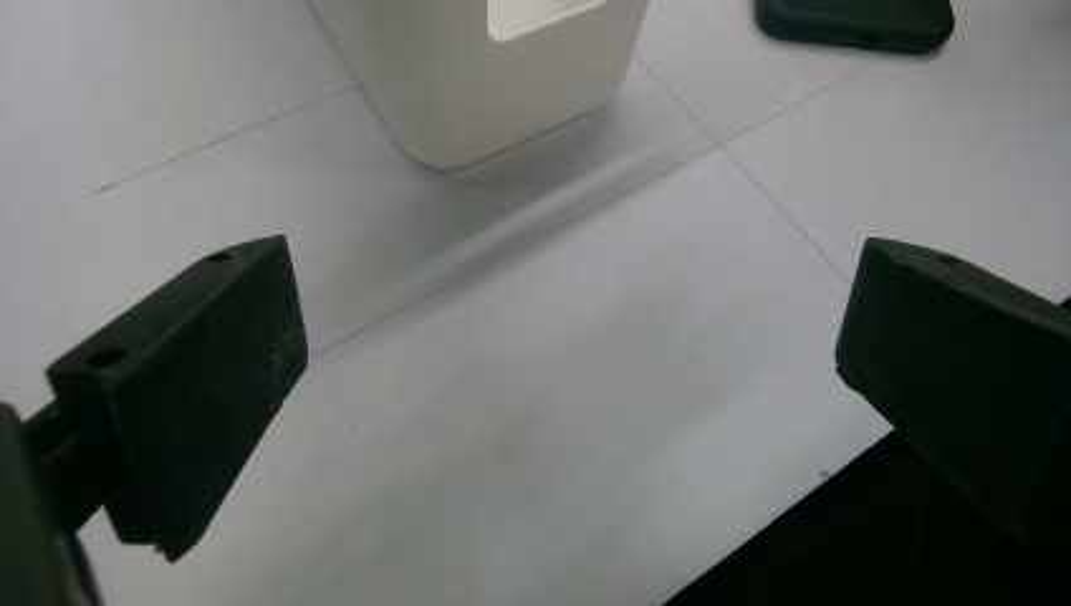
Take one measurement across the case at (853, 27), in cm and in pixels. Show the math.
Actual span ≈ 7.6 cm
Edges: (759, 27), (953, 27)
Span in pixels = 953 - 759 = 194 px
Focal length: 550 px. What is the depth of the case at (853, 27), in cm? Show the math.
Distance = focal length × actual span / span in pixels = 550 × 7.6 / 194 = 21.5 cm
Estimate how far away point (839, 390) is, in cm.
16.5
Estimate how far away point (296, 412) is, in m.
0.155
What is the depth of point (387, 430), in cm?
15.4
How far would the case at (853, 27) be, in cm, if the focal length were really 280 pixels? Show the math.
Distance = focal length × actual span / span in pixels = 280 × 7.6 / 194 = 11.0 cm
